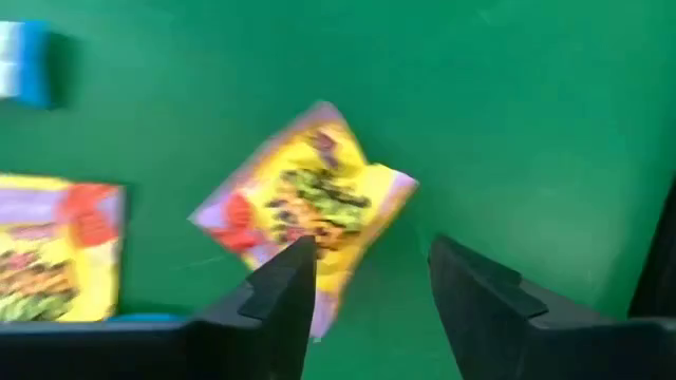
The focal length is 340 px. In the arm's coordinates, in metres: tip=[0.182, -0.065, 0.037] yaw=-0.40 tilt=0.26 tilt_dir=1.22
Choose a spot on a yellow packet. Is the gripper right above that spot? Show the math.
Yellow packet: at (306, 189)
Going straight down, the gripper lands at: (371, 231)
Gap right in the image ≈ -0.025 m
Gap up in the image ≈ 0.016 m
Image right, in the arm's axes = (cos(yaw), sin(yaw)) = (cos(-0.40), sin(-0.40)) = (0.921, -0.389)
Image up, in the arm's axes = (-sin(yaw), cos(yaw)) = (0.389, 0.921)
Move = gap right * image right + gap up * image up = -0.025 * (0.921, -0.389) + 0.016 * (0.389, 0.921) = (-0.017, 0.024) m
New position = tip + move = (0.182, -0.065) + (-0.017, 0.024) = (0.165, -0.041) m
Length of the move = sqrt((-0.017)^2 + 0.024^2) = 0.029 m
Lined up (within 0.02 m)? 0.029 >= 0.02, so no
